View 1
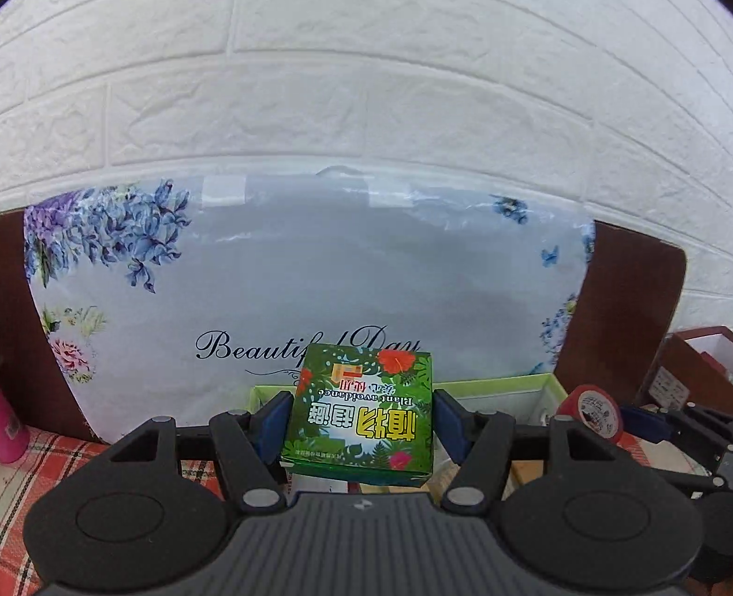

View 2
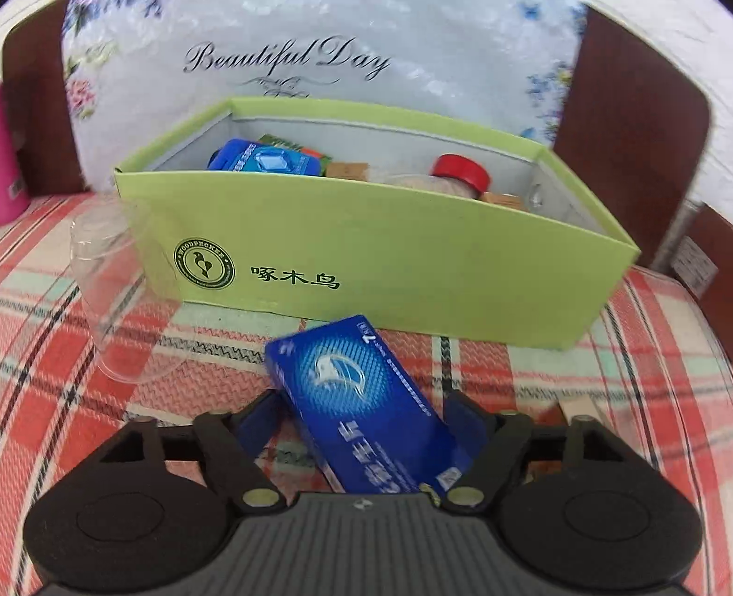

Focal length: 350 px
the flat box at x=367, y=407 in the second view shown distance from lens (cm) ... 14.1
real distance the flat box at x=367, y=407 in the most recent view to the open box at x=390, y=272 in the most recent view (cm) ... 6.4
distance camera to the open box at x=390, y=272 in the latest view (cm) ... 16.6
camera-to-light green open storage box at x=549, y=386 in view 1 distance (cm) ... 29.7
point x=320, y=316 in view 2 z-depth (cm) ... 19.2
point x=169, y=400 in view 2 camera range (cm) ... 14.7
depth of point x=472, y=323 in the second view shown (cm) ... 18.9
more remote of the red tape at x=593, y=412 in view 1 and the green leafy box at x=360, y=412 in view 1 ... red tape
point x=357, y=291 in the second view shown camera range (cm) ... 17.7
